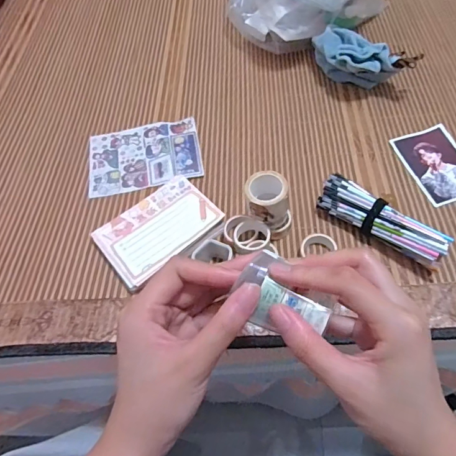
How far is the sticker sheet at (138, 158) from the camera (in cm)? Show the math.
Edge pixels: (88, 169), (199, 145)
Real size: about 14.2 cm
Apparent size = sqrt((199 - 88)^2 + (169 - 145)^2) = 114 px
Focal length: about 410 px
Depth = focal length * real size / apparent size = 410 * 14.2 / 114 = 51.1 cm
